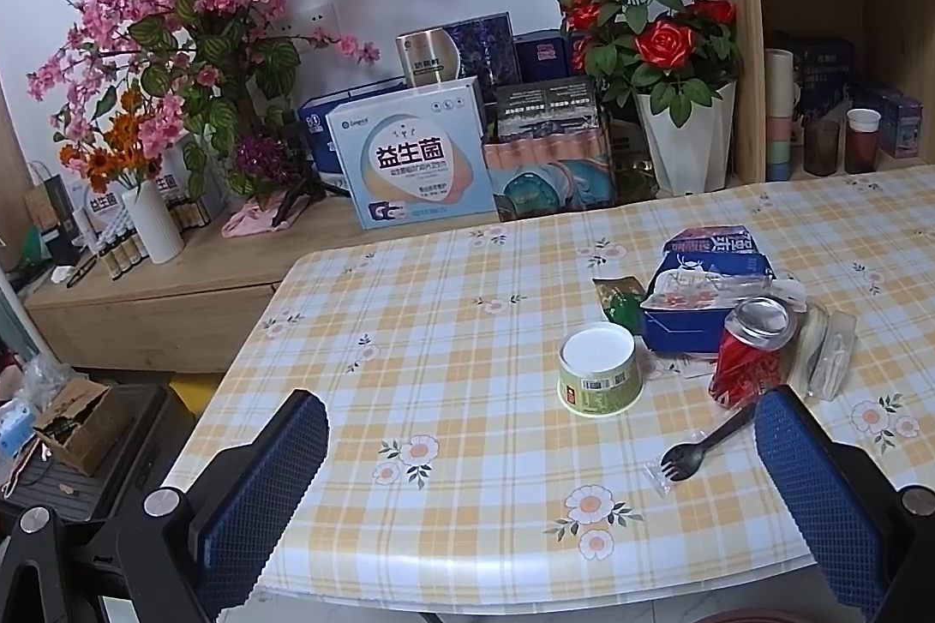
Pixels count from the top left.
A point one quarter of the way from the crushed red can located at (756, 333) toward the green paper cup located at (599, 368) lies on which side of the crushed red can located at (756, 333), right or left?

left

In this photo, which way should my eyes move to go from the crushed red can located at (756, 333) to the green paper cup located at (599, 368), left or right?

left

